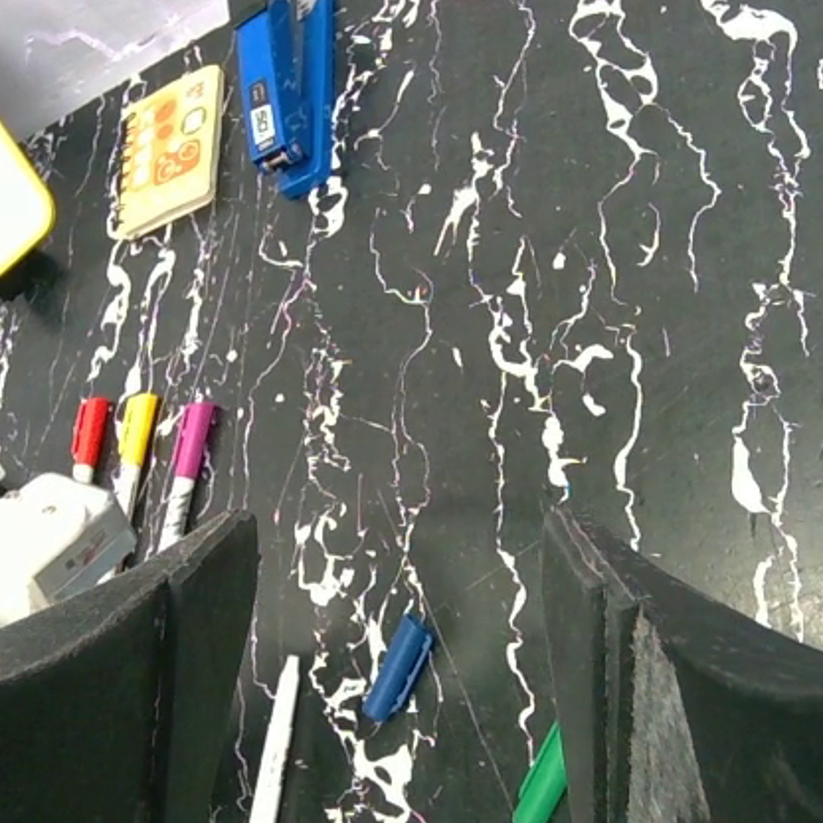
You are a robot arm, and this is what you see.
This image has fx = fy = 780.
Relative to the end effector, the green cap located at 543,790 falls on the right.
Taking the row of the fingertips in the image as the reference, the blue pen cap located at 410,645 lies below it.
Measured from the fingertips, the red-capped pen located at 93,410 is 14.4 inches away.
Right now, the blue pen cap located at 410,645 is 6.6 inches from the gripper tips.
